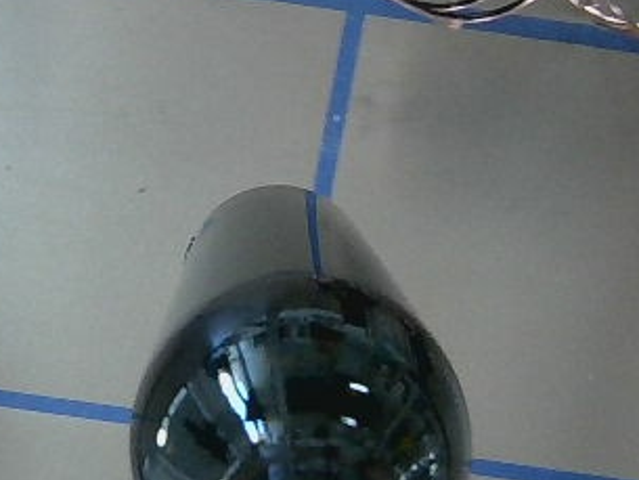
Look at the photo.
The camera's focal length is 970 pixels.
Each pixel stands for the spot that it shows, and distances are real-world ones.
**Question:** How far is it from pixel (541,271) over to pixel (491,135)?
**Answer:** 7.8 centimeters.

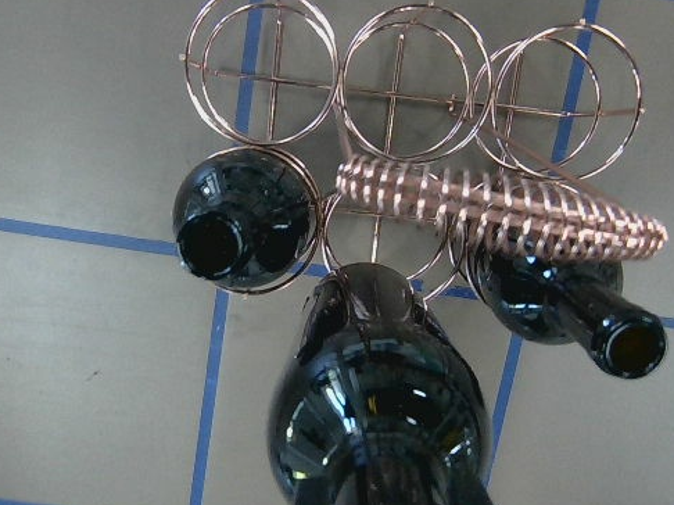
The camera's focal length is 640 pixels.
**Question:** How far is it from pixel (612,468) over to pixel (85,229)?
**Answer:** 47.4 centimeters.

